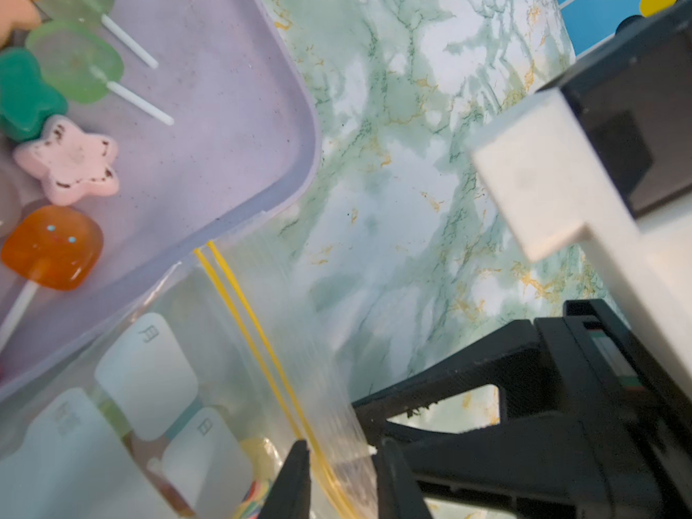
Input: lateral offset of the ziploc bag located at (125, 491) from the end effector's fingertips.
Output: The off-center distance of the ziploc bag from the gripper centerline is 1.9 inches to the left.
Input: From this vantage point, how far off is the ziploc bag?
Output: In this image, the depth of the ziploc bag is roughly 3.1 inches.
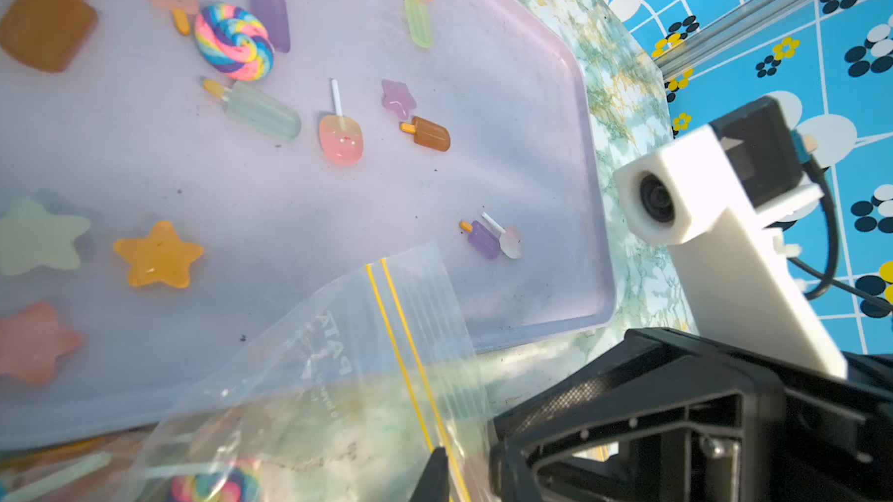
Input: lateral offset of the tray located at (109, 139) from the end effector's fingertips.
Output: The off-center distance of the tray from the gripper centerline is 4.9 inches to the left.
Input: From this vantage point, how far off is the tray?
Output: In this image, the depth of the tray is roughly 4.5 inches.
